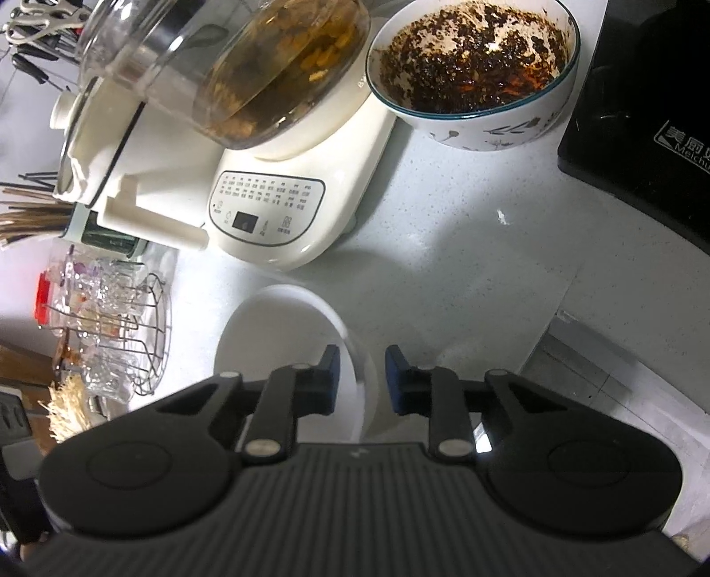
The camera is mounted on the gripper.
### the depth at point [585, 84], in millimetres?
142 mm.

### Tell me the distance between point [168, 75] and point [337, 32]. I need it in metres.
0.102 m.

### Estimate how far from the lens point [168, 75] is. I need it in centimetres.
13.8 cm.

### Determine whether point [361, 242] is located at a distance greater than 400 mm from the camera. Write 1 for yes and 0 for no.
0

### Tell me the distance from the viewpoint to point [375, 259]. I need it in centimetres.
21.1 cm.

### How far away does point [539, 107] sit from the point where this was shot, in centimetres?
11.4 cm.

